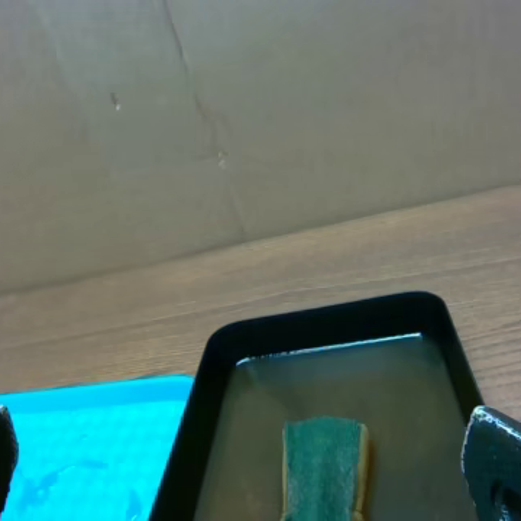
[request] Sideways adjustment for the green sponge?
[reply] Right 51 mm.
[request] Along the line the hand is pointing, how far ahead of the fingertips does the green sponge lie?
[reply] Approximately 133 mm.
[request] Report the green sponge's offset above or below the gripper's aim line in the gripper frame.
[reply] Down 140 mm.
